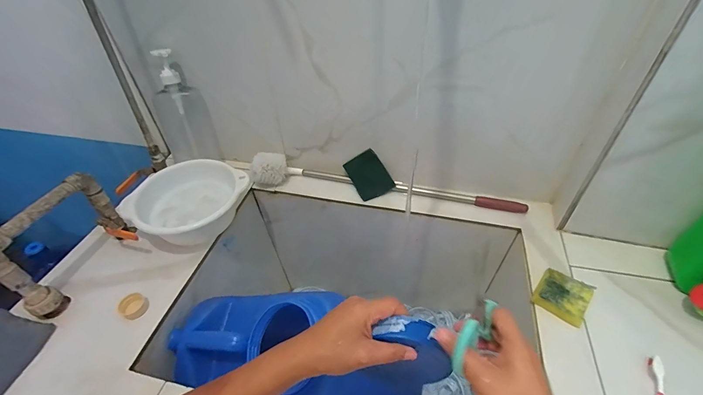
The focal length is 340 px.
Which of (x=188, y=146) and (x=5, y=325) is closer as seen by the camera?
(x=5, y=325)

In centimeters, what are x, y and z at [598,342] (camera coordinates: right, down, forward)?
(36.8, 21.7, 50.6)

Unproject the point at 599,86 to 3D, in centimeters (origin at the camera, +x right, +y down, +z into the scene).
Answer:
(39.4, -17.6, 53.9)

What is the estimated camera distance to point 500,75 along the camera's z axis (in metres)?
0.574

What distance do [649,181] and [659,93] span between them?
147mm

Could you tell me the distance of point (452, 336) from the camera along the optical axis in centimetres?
30.5

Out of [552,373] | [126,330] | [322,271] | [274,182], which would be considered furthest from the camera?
[322,271]

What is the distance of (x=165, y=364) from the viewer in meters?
0.557

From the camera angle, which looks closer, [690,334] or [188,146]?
[690,334]

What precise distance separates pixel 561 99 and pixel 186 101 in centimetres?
70.2

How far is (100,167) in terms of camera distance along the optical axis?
1.174 m

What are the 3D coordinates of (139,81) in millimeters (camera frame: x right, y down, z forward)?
(-446, -244, 714)

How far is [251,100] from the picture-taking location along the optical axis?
29.47 inches

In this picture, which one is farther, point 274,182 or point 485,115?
point 274,182

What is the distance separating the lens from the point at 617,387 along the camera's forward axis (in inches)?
18.28

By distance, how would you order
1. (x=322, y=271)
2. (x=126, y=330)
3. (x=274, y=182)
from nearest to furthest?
(x=126, y=330) → (x=274, y=182) → (x=322, y=271)

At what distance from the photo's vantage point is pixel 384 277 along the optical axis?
2.723ft

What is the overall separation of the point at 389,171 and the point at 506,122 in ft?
0.804

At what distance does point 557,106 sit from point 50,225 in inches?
57.08

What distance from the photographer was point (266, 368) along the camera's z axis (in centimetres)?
33.3

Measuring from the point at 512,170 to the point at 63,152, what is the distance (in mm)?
1313

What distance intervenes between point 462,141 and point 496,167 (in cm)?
8.9

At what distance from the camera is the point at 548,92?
1.868 feet
